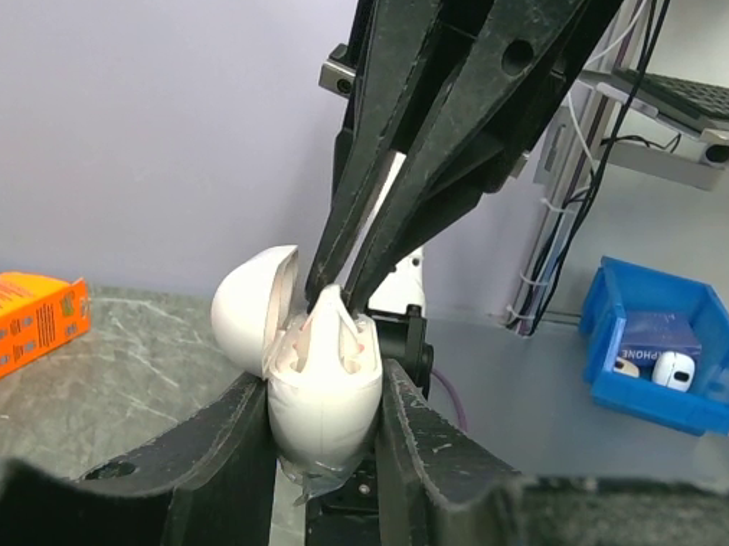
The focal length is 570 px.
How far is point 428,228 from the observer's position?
176 millimetres

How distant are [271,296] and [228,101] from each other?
2.064ft

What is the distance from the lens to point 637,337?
0.74 metres

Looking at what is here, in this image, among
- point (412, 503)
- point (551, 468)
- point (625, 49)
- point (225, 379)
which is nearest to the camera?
point (412, 503)

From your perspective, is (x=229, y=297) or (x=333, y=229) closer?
(x=229, y=297)

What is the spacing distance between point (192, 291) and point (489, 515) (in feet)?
2.60

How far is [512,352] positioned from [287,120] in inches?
16.43

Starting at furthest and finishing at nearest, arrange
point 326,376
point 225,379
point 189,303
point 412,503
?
point 189,303, point 225,379, point 326,376, point 412,503

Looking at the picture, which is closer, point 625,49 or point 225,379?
point 225,379

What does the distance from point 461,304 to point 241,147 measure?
15.05 inches

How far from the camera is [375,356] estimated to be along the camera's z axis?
0.12 metres

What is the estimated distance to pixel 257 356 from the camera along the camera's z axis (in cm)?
10.8

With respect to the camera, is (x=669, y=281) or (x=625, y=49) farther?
(x=669, y=281)

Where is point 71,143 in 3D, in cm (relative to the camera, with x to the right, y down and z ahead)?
(-36.4, -16.1, 69.8)

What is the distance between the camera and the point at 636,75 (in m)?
0.59

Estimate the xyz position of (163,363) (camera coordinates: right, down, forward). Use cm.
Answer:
(-22.0, 9.9, 60.7)

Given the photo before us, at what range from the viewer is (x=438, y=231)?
0.595 ft

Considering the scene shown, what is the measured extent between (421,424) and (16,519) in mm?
72

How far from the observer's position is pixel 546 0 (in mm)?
137

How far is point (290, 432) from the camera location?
4.24 inches

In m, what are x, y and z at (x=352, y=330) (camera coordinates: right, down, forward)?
(-0.003, 0.013, 0.130)

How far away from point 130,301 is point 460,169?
64.2cm

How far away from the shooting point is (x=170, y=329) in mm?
669
